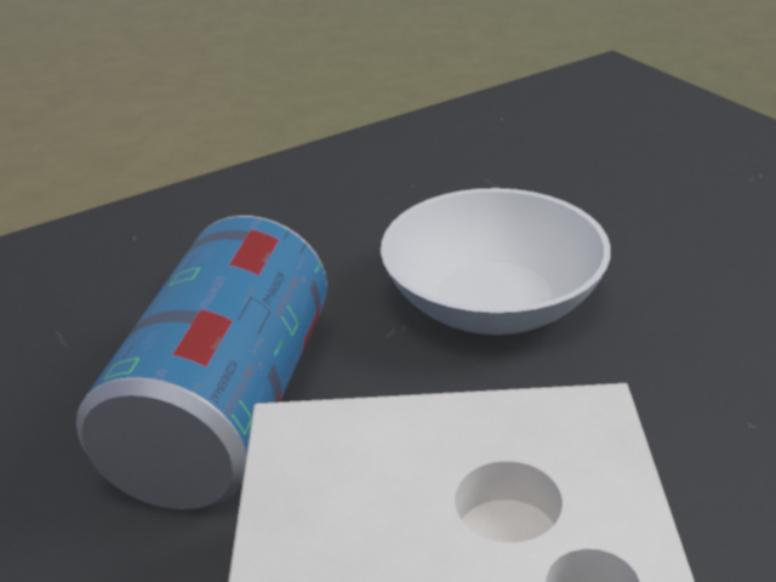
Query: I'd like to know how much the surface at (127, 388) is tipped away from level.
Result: 46 deg
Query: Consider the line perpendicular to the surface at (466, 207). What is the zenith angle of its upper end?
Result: 66 deg
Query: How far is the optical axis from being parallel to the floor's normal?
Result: 55 deg
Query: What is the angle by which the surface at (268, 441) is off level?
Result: 0 deg
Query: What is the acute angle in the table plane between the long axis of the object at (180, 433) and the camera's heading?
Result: 14 deg
